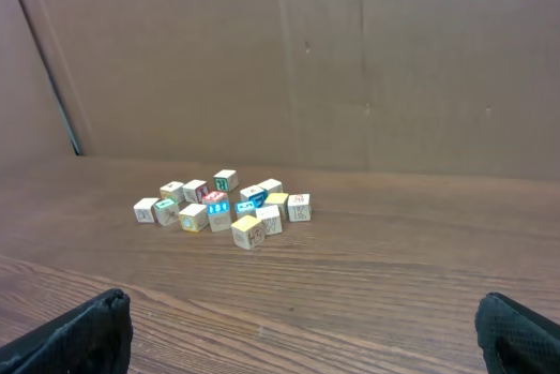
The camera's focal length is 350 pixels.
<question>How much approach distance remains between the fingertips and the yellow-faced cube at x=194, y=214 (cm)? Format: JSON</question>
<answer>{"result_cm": 36.4}</answer>
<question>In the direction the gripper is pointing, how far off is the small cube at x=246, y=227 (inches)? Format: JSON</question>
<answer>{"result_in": 12.4}</answer>
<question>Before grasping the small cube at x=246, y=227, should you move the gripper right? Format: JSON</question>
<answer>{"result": false}</answer>
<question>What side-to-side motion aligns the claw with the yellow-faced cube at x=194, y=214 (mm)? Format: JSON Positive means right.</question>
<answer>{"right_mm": -172}</answer>
